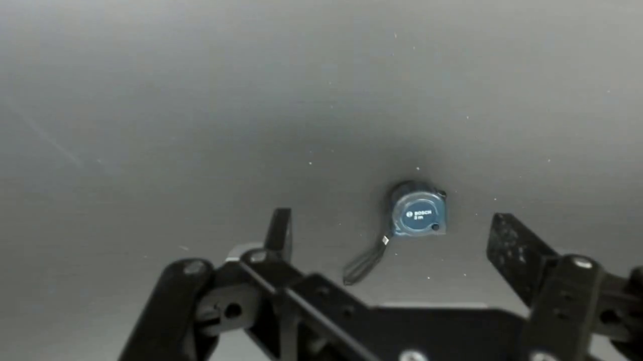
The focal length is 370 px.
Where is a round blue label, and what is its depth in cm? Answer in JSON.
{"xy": [420, 213], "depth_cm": 40.0}
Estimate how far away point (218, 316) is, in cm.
11.3
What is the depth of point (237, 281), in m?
0.111
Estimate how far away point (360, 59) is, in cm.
37.5
